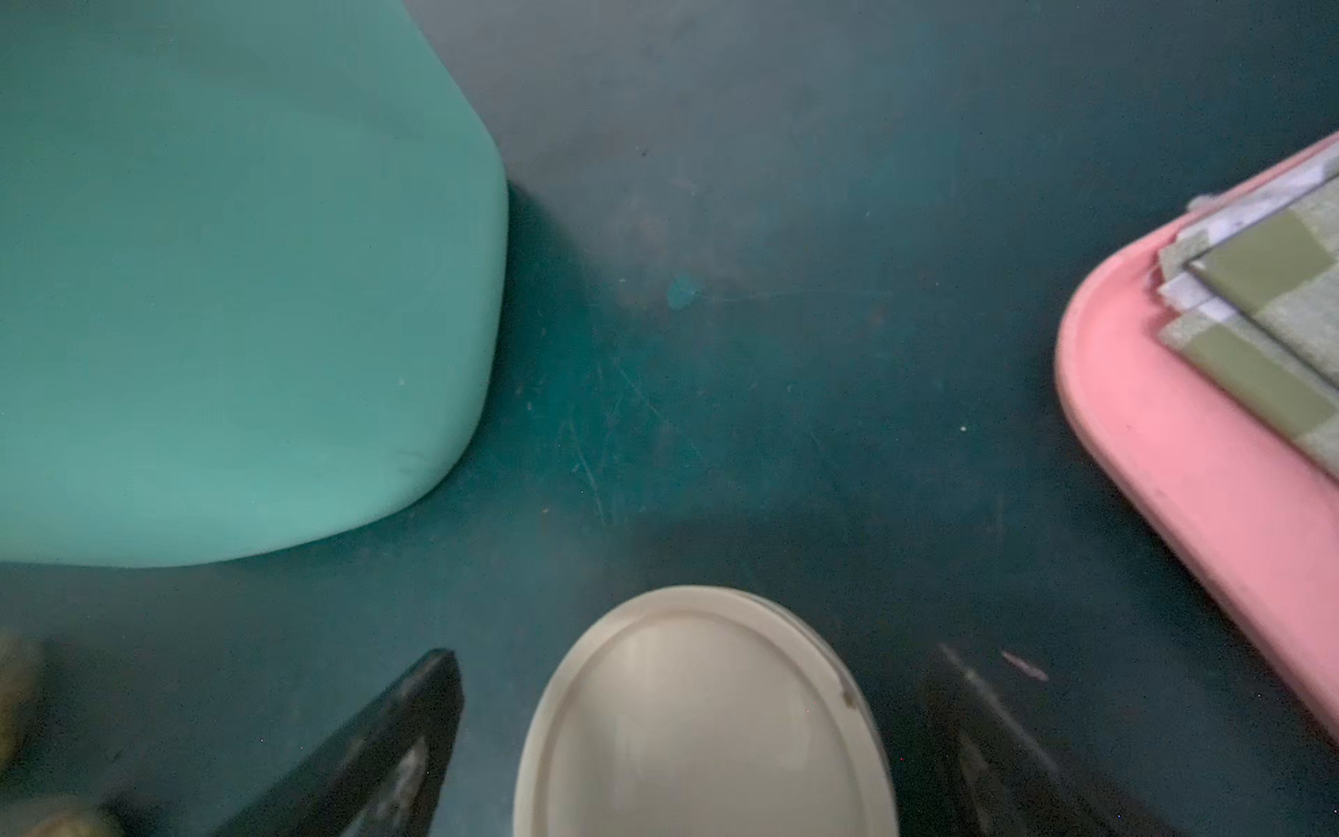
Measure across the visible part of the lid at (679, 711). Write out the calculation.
Physical size ≈ 7.5 cm
Opposite edges: (536, 711), (867, 711)
Apparent size = 867 - 536 = 331 px
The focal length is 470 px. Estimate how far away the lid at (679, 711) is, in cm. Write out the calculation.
Depth = focal length × physical size / apparent size = 470 × 7.5 / 331 = 10.6 cm
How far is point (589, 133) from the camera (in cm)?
22.3
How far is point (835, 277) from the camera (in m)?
0.152
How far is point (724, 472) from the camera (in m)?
0.139
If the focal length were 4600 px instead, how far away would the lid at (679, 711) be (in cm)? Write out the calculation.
Depth = focal length × physical size / apparent size = 4600 × 7.5 / 331 = 104.2 cm
